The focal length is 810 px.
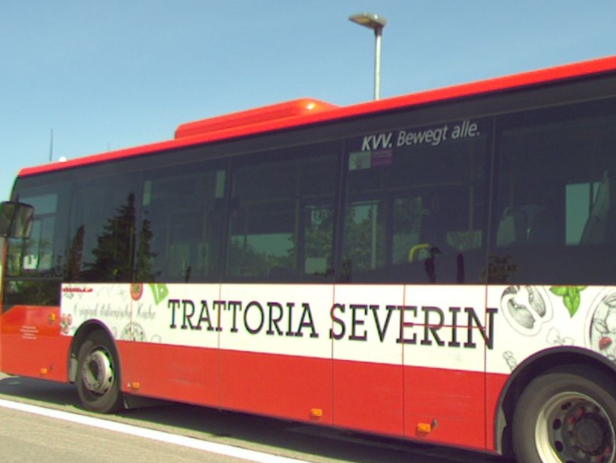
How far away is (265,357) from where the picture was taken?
286 inches

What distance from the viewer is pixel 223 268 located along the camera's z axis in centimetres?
791

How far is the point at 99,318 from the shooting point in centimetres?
927

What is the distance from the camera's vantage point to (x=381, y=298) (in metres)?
6.33

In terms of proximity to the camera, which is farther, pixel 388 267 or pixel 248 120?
pixel 248 120

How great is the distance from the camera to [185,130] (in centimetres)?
878

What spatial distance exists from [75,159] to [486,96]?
605 cm

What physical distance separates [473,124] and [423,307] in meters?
1.37

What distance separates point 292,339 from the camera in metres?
7.04

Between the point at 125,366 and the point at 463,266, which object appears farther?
the point at 125,366

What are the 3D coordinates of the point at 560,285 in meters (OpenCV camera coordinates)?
(1.68, 0.35, 5.22)

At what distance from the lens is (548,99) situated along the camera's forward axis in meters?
5.47

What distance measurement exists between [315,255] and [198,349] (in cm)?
180

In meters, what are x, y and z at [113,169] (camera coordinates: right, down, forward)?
(-2.21, -0.69, 9.63)

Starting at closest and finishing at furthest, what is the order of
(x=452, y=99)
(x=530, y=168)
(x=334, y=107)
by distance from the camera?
(x=452, y=99), (x=334, y=107), (x=530, y=168)

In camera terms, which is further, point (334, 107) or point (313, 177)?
point (313, 177)

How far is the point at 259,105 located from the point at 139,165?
184 centimetres

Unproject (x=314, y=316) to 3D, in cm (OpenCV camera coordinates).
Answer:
(7, 70, 688)

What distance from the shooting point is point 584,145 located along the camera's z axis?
743cm

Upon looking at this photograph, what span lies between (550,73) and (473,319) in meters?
1.76

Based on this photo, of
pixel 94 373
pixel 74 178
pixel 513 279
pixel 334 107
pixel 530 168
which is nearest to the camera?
pixel 513 279

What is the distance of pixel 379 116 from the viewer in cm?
663

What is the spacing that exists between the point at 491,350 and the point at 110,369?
5.11 meters
